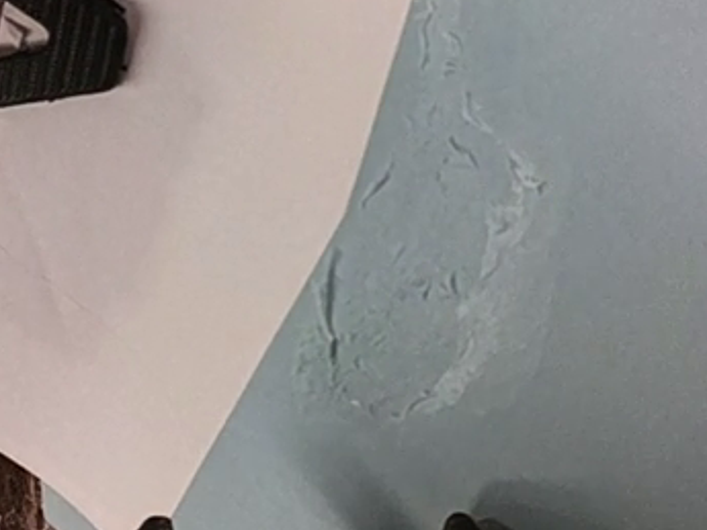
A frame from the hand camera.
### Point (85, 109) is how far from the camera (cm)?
13.4 cm from the camera.

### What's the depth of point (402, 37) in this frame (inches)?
I'd estimate 4.3 in.

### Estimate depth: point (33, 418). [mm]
161 mm or so.

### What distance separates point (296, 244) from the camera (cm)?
12.0 cm from the camera.

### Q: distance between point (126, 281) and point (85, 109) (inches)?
Around 1.4 in.

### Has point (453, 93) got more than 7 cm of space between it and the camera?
yep

